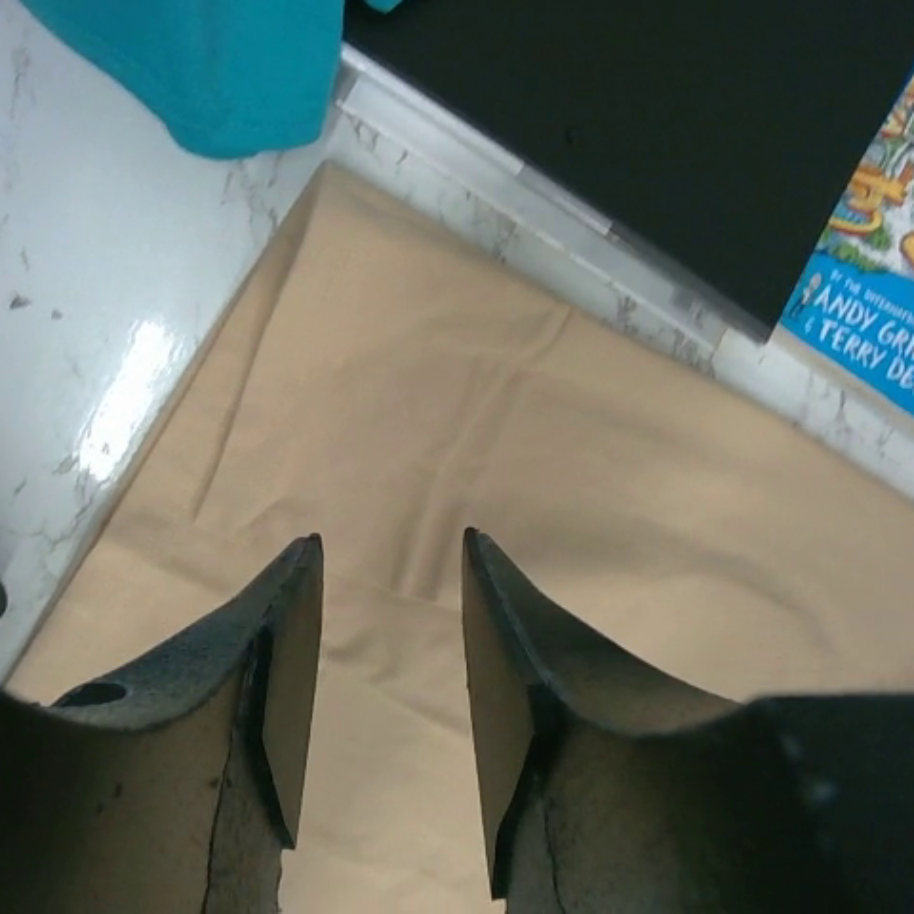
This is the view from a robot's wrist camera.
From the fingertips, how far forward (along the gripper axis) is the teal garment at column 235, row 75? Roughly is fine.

approximately 0.18 meters

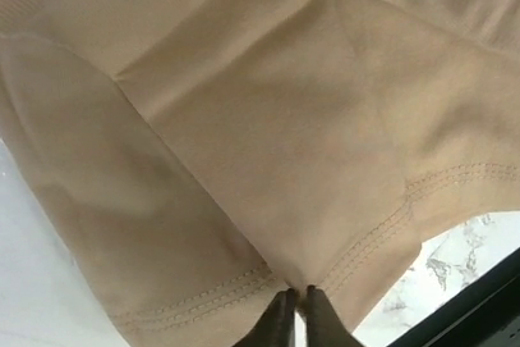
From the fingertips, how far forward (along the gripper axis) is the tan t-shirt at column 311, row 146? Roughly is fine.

approximately 0.03 meters

